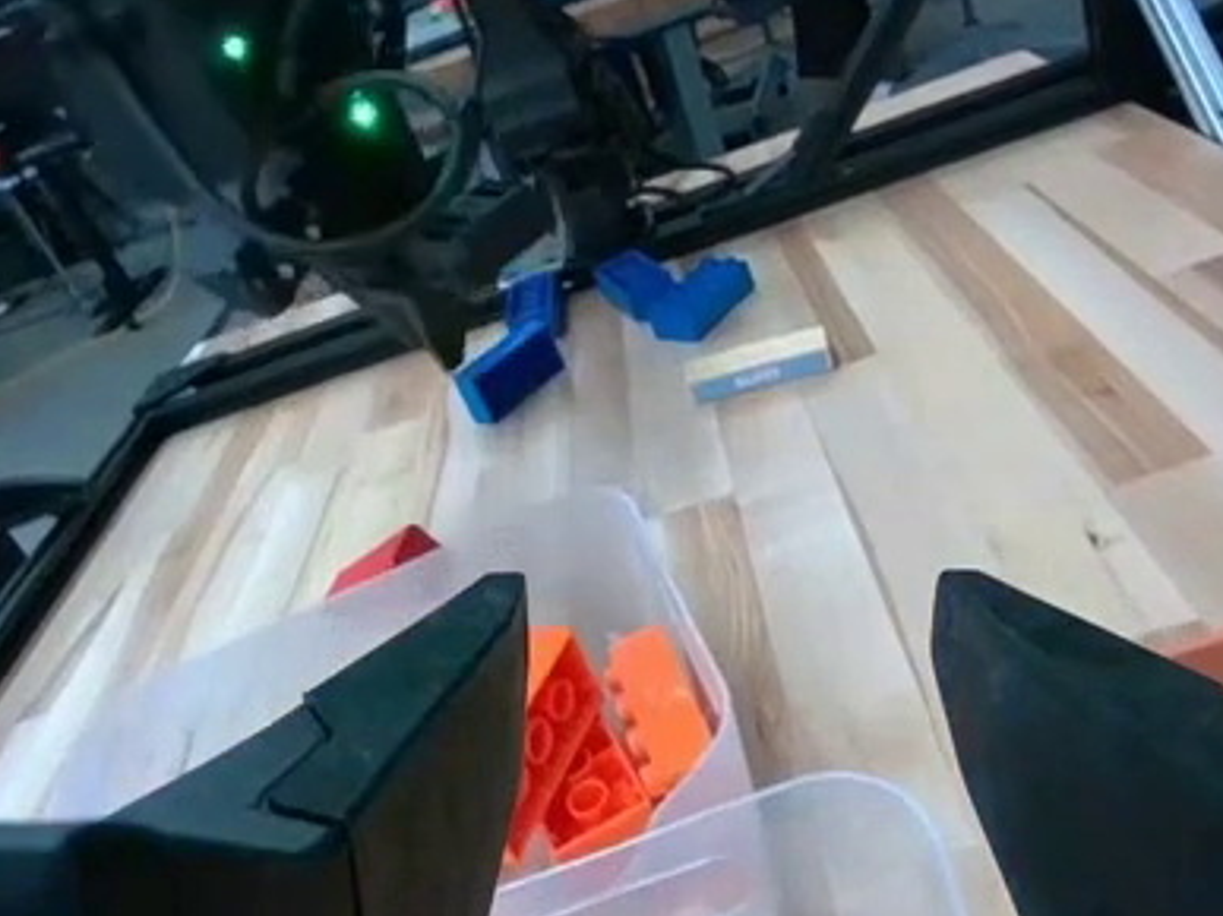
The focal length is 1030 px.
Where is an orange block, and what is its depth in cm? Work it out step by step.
Pixel: (602, 810)
Opposite edges: (548, 813), (633, 770)
Apparent size = √((633 − 548)² + (813 − 770)²) = 95 px
Physical size ≈ 2.9 cm
Distance from the camera = focal length × physical size ÷ apparent size = 1030 × 2.9 ÷ 95 = 31.4 cm
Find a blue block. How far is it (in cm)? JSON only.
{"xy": [516, 367], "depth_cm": 60.6}
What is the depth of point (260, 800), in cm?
6.0
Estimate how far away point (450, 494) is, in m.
0.546
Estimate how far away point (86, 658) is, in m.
0.531
